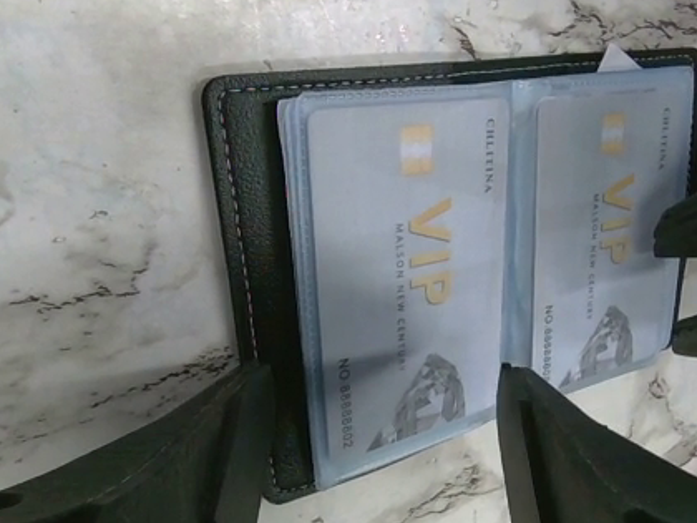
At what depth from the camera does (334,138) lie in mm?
141

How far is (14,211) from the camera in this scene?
0.422 feet

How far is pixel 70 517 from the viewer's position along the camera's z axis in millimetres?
67

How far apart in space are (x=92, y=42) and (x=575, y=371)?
15.4 cm

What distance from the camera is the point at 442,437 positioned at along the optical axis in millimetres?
177

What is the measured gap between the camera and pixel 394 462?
176 mm

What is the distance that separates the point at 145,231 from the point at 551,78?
108 mm

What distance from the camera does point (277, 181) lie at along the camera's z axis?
0.14 meters

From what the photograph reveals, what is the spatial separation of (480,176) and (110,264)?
87 millimetres

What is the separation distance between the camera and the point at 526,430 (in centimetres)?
11.1

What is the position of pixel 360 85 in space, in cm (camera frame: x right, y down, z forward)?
(0.3, -3.9, 14.6)

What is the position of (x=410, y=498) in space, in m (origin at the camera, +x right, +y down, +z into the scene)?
(0.019, 0.071, 0.191)

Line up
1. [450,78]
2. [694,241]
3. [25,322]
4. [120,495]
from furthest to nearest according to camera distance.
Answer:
[694,241]
[450,78]
[25,322]
[120,495]

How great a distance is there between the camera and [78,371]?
140 mm

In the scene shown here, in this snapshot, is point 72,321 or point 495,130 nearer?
point 72,321

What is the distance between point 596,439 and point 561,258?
0.10 m

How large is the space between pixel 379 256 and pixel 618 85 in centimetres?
8.6

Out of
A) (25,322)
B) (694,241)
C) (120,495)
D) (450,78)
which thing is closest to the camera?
(120,495)

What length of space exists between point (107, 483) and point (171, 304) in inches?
2.62

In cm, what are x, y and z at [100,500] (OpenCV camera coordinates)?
(-2.8, 2.7, 7.6)

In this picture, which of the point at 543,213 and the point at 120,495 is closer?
the point at 120,495

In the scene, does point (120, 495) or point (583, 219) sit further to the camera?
point (583, 219)

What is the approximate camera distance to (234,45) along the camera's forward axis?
0.14 m
